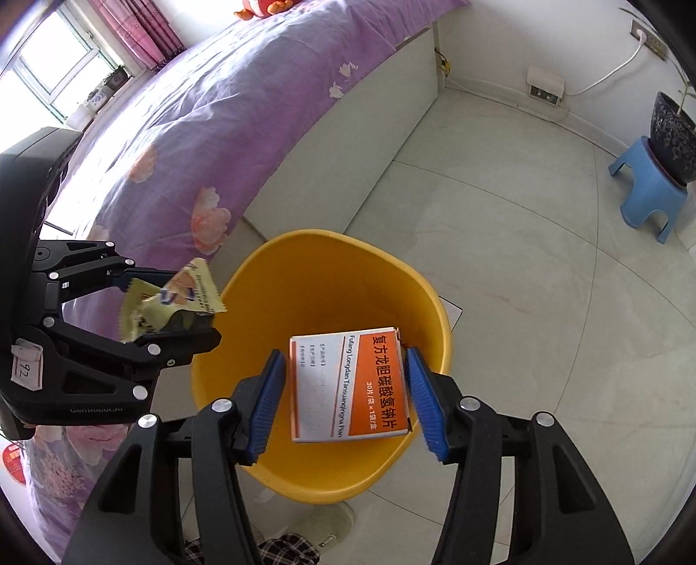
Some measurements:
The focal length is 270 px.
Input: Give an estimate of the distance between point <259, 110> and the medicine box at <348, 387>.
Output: Best guess: 31.7cm.
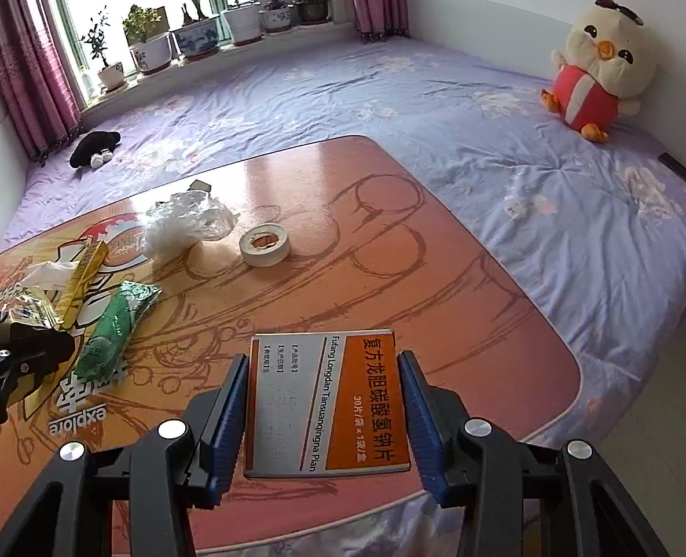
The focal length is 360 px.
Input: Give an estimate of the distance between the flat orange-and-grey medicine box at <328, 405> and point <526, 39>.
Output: Best guess: 161.9cm.
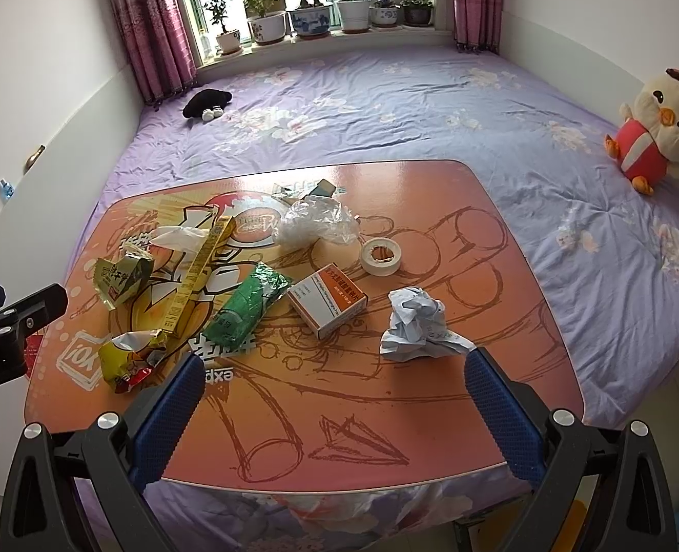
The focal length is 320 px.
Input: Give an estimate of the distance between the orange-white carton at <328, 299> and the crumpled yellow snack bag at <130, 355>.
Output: Best guess: 17.9cm.
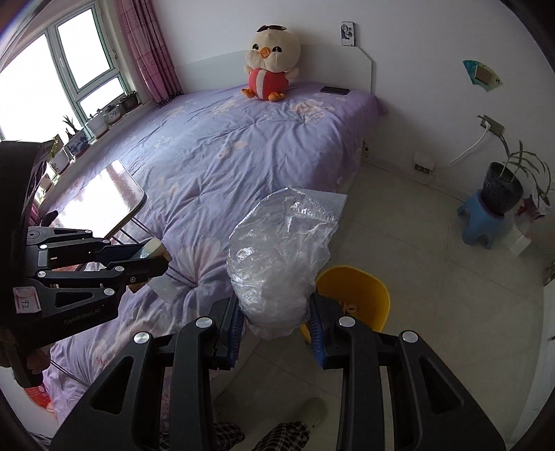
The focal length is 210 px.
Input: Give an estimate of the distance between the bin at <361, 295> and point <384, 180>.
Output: Best guess: 89.6cm.
